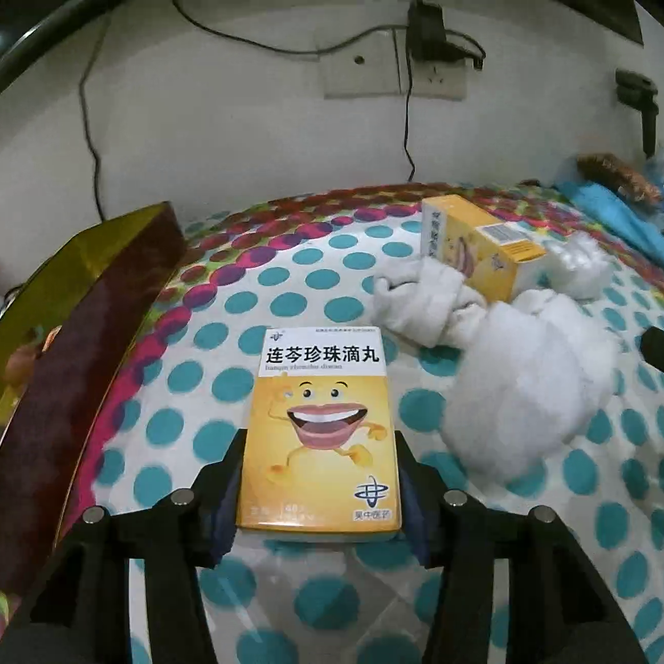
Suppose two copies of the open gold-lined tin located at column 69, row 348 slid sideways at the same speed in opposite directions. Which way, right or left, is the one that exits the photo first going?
Left
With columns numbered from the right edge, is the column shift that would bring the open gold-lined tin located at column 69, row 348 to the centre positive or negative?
Negative
